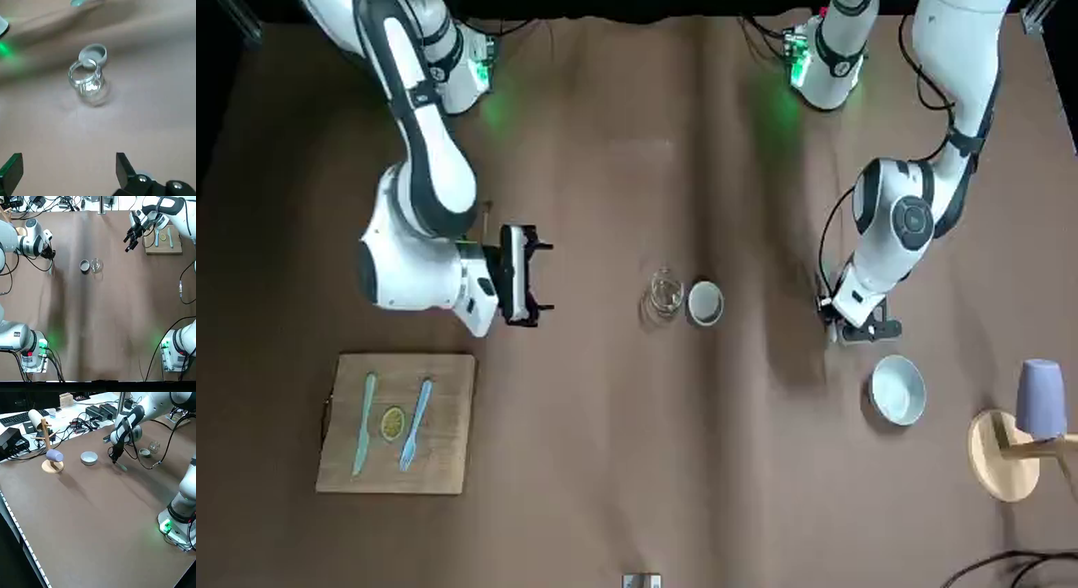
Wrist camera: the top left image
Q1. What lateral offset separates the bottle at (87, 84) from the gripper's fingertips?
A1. 1.0in right.

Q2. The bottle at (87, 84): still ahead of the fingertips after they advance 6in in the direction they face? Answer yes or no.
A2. Yes.

